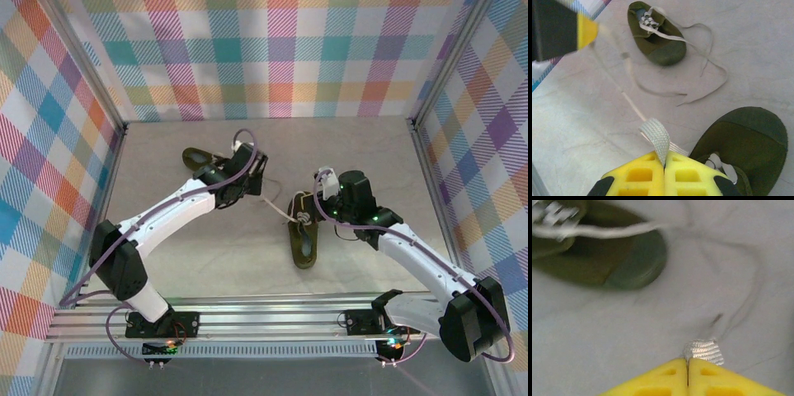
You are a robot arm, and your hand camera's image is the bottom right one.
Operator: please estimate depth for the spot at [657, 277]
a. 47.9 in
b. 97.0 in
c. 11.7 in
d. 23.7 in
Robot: c
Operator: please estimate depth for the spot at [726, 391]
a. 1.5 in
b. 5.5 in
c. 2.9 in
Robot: c
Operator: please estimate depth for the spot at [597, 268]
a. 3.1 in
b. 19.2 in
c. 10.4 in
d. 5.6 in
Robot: c
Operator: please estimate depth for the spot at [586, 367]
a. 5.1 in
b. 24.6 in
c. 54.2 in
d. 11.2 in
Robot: d
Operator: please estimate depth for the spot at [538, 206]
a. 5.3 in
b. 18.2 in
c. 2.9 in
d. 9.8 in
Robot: d
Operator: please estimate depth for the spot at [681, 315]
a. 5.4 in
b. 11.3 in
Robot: b
